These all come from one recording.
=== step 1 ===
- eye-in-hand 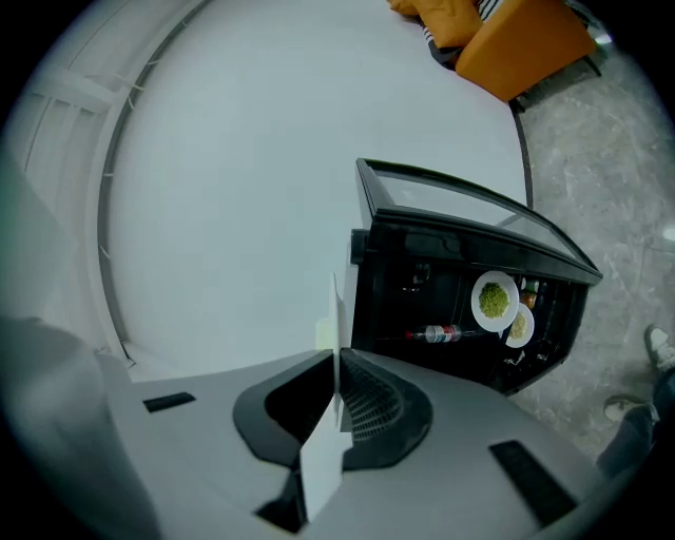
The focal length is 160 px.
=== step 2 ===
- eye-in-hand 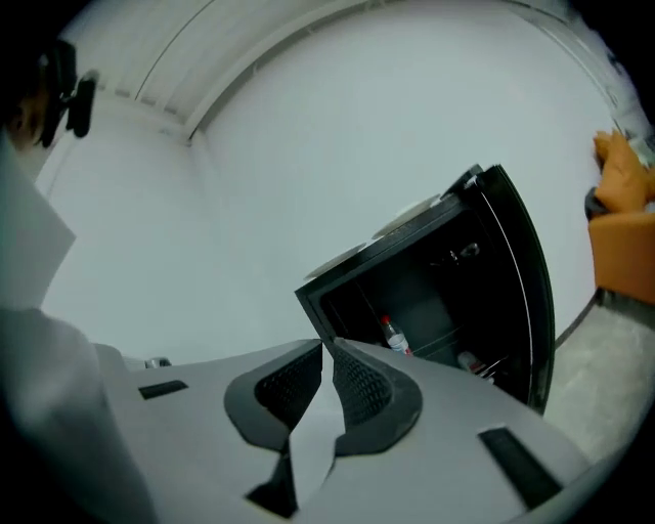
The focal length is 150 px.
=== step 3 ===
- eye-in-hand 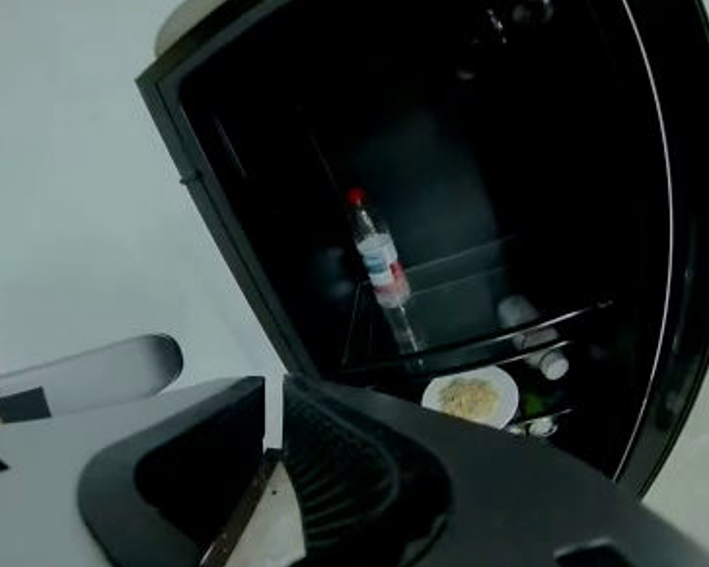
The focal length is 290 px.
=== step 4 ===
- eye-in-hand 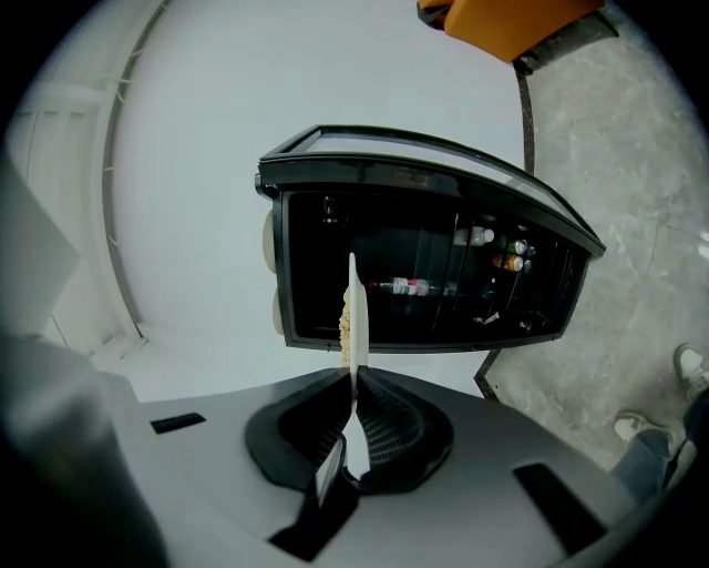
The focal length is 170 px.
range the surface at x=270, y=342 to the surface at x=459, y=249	1.00 metres
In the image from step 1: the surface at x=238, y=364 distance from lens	0.58 metres
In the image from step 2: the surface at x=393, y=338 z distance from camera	0.49 metres
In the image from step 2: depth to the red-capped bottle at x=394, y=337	0.49 metres
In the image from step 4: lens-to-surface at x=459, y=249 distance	0.60 metres
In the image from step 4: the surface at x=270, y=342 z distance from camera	0.81 metres
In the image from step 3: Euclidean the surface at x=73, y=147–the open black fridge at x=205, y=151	0.71 metres
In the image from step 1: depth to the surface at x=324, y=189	0.47 metres
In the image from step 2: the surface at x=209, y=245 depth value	0.79 metres
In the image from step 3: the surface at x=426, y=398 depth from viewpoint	0.52 metres
